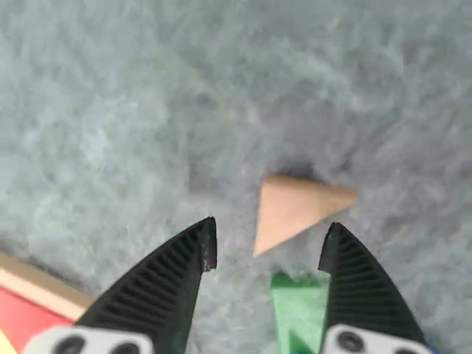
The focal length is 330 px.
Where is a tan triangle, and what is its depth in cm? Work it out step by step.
Position in the image: (293, 204)
Edges: (279, 176), (307, 227)
Size in pixels = √((307 - 279)² + (227 - 176)²) = 58 px
Actual size ≈ 2.2 cm
Distance from the camera = focal length · actual size / size in pixels = 330 · 2.2 / 58 = 12.5 cm
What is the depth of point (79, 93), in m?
0.136
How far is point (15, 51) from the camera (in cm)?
13.5
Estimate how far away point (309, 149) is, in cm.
12.6
